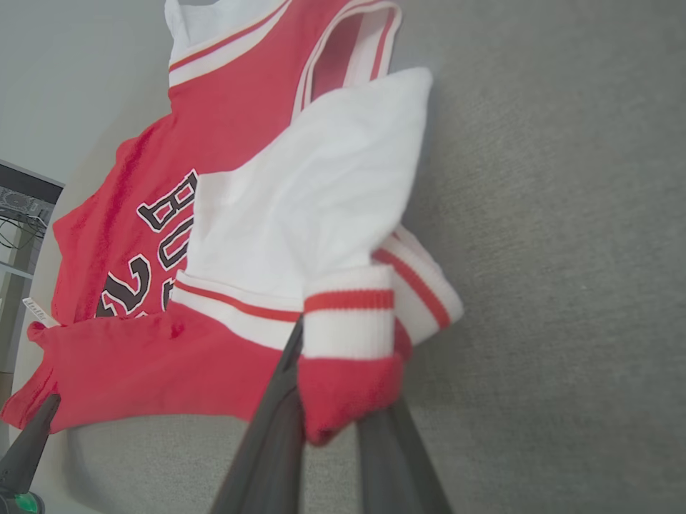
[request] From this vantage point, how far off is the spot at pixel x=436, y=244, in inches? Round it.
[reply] About 5in from the camera.
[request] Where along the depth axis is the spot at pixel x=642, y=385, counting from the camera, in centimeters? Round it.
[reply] The camera is 9cm from the spot at pixel x=642, y=385.
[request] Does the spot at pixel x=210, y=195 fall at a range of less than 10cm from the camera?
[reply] no
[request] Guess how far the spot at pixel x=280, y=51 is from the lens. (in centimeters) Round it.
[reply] Maybe 20cm.
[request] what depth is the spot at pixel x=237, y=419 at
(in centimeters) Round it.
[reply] About 17cm.
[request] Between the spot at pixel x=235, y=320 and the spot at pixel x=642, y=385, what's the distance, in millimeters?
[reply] Around 148mm, point to point.
